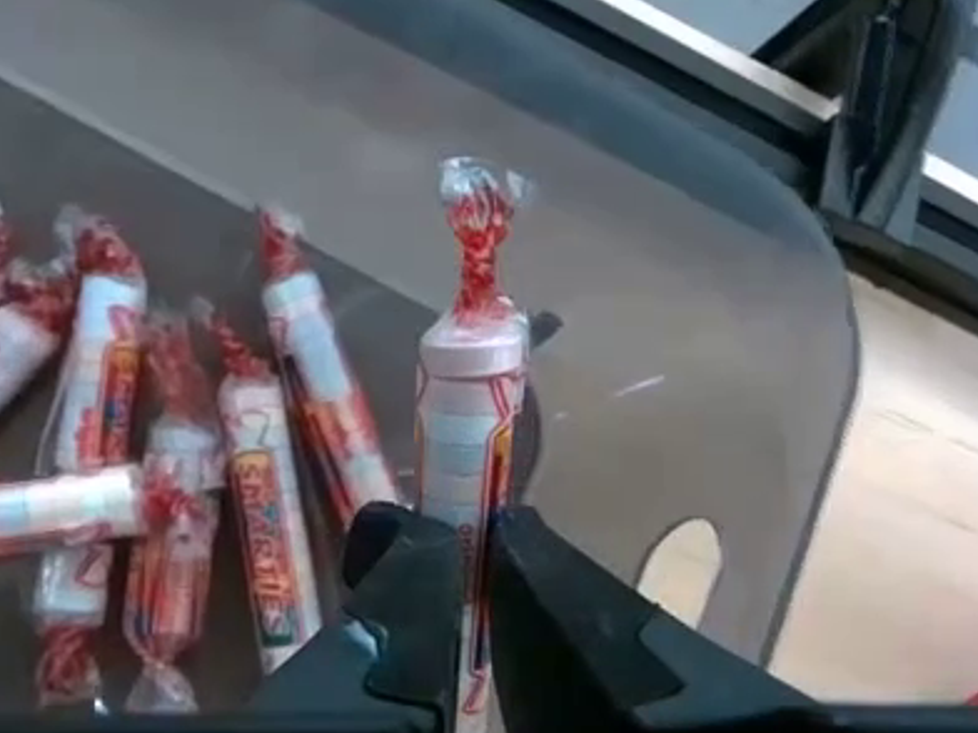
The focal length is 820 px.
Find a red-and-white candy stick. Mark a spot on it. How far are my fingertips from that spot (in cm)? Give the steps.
Where the fingertips would meet: at (488, 551), depth ≈ 10.9 cm
Red-and-white candy stick: at (323, 382), depth ≈ 15.5 cm
Ahead = object depth − fingertip depth = 15.5 − 10.9 = 4.6 cm
Right of the fingertips ≈ -2.7 cm
Down from the fingertips ≈ -2.4 cm
Distance = √(ahead² + right² + down²) = √(4.6² + (-2.7)² + (-2.4)²) = 5.8 cm
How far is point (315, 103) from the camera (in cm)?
17.9
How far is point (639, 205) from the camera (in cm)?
19.4
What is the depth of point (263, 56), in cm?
17.9
